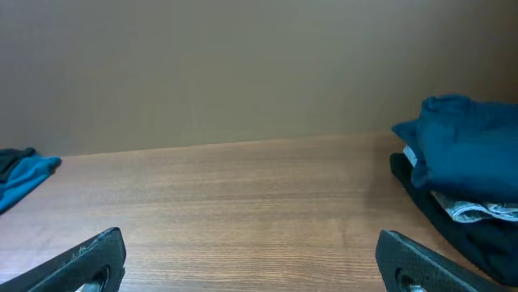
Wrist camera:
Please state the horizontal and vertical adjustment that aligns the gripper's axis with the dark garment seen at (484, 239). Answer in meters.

Go 0.227 m to the right and 0.122 m down.

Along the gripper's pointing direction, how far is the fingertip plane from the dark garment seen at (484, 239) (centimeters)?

12.7 cm in the pointing direction.

